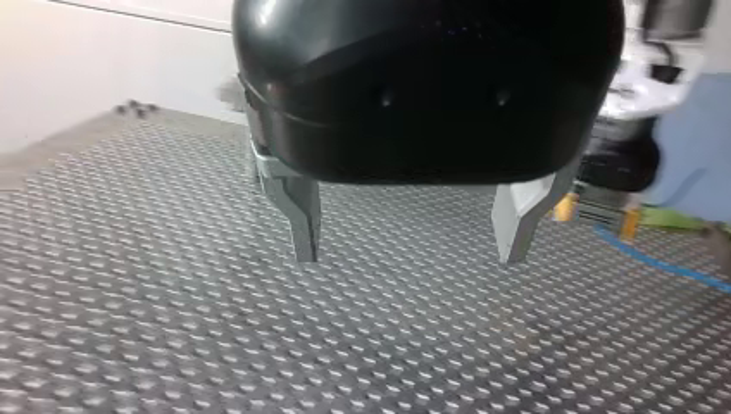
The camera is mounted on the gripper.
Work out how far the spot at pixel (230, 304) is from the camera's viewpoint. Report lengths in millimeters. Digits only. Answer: 406
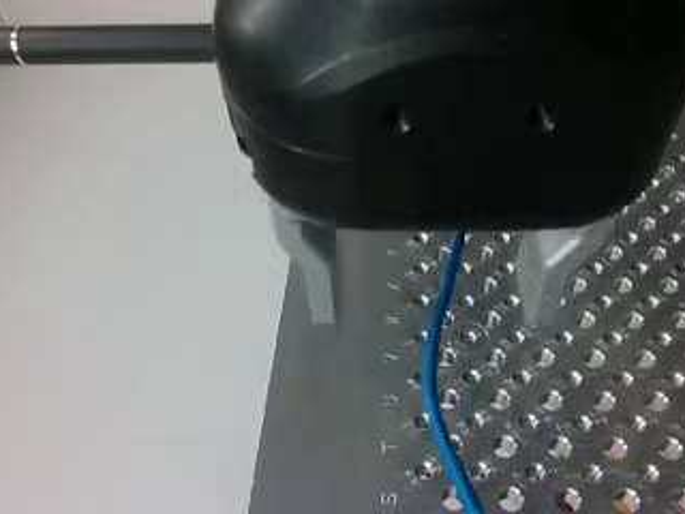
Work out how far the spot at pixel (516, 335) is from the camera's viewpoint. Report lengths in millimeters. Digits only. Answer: 272
